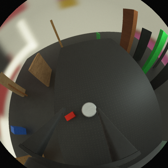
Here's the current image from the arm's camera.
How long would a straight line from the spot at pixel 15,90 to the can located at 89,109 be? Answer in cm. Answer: roughly 258.8 centimetres
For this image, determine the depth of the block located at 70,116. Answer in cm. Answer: roughly 36.0 centimetres
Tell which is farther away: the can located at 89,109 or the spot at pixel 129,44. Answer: the spot at pixel 129,44
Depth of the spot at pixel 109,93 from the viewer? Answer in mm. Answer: roughly 411 millimetres
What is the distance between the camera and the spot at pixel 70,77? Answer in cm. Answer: roughly 53.3 centimetres
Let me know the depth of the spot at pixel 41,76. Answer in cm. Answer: roughly 130.8 centimetres
